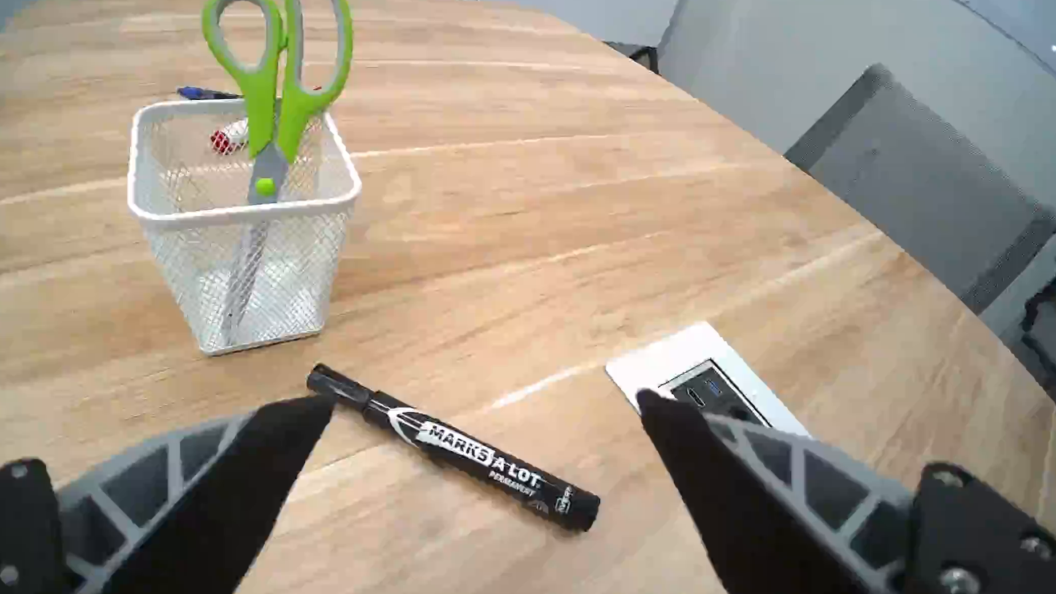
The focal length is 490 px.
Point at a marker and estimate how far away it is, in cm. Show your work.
Position in the image: (455, 447)
Edges: (307, 379), (595, 519)
Apparent span = √((595 - 307)² + (519 - 379)²) = 320 px
True span ≈ 16.5 cm
Depth = focal length × true span / apparent span = 490 × 16.5 / 320 = 25.3 cm
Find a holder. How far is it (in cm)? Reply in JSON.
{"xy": [242, 230], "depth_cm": 20.0}
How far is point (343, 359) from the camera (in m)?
0.28
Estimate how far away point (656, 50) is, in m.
2.75
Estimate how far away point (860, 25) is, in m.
1.87
